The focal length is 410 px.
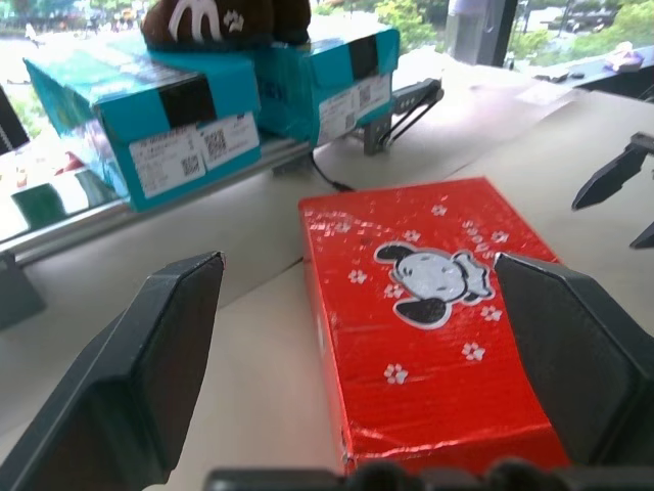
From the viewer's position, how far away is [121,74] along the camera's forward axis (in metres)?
0.29

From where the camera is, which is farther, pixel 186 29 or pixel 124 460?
pixel 186 29

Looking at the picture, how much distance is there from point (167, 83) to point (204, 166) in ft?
0.22

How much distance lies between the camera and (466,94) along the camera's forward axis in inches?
24.66

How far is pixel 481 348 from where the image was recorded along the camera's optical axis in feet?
0.65

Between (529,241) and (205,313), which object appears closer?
(205,313)

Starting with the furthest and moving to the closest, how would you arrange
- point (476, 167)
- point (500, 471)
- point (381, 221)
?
point (476, 167) → point (381, 221) → point (500, 471)

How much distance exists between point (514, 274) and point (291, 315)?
235mm

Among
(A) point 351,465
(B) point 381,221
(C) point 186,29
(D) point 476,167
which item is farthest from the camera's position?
(D) point 476,167

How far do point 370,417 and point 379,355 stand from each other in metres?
0.03

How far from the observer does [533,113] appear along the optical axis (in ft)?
1.87

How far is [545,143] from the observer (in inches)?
19.84

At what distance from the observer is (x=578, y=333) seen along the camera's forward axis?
0.224 ft

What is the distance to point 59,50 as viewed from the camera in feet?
1.14

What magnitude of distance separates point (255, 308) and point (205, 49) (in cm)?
21.9

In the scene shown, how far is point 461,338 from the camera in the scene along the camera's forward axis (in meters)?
0.20

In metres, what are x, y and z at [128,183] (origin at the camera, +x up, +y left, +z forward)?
(0.046, 0.139, 0.283)

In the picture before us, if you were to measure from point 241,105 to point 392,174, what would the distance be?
201mm

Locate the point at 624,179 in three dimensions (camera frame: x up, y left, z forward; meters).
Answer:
(0.057, -0.248, 0.328)

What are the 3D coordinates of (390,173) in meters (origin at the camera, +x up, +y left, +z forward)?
(0.086, -0.075, 0.462)

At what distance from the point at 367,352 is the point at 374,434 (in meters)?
0.04

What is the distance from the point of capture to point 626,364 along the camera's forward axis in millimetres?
59

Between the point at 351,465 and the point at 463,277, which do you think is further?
the point at 463,277
